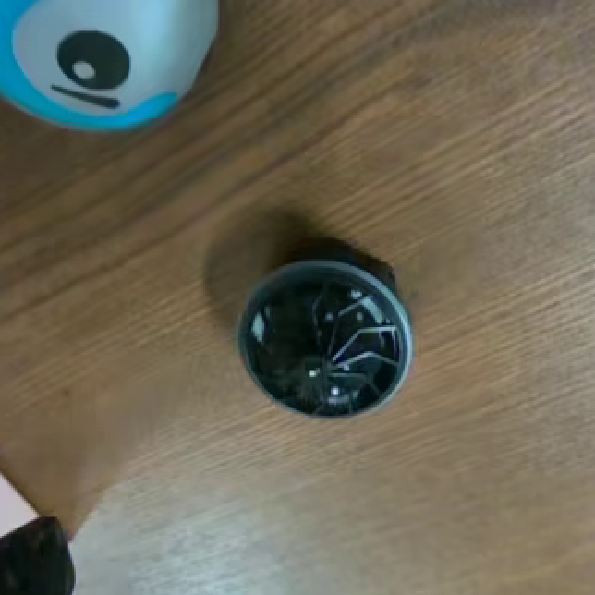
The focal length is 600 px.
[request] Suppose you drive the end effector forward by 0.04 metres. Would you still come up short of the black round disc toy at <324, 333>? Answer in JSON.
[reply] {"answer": true}
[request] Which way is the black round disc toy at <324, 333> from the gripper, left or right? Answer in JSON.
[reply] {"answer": "left"}
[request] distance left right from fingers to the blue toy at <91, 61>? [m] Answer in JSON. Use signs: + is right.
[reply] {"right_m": -0.05}
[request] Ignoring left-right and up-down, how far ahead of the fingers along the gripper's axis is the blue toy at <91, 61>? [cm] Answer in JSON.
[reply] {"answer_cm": 6}
